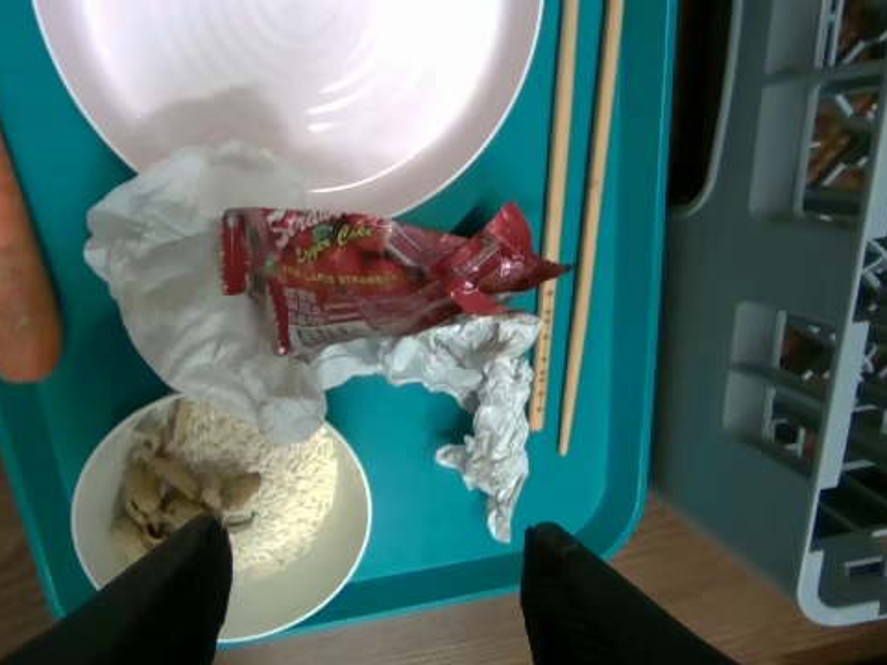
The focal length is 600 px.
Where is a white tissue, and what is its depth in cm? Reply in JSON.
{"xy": [198, 331], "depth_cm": 21.5}
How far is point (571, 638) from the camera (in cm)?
7.5
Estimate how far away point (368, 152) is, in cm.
25.3
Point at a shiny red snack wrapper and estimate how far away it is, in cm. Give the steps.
Location: (353, 276)
Opposite edges: (224, 282), (558, 275)
Size in pixels = sqrt((558 - 224)^2 + (282 - 275)^2) = 334 px
Real size: about 13.0 cm
Distance from the camera = focal length * real size / size in pixels = 600 * 13.0 / 334 = 23.4 cm
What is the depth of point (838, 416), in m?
0.214
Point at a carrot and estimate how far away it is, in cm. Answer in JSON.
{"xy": [17, 313], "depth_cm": 22.6}
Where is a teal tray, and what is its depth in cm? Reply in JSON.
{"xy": [437, 562], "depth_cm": 32.3}
